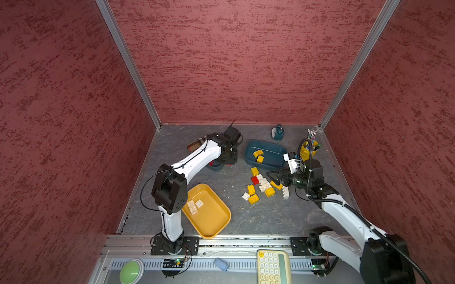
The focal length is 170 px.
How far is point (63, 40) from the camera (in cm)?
57.3
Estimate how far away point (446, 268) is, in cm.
54.4
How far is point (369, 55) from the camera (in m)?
0.867
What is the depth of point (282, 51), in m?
0.880
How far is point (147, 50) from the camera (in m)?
0.888
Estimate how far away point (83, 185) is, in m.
0.644
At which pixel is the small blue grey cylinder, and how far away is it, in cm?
(223, 265), 67.2 cm
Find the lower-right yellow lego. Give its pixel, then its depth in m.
(270, 192), 0.899 m
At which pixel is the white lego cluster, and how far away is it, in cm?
(264, 184), 94.1 cm
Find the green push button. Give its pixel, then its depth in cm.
(132, 268), 68.5 cm
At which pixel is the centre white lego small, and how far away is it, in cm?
(246, 196), 89.7 cm
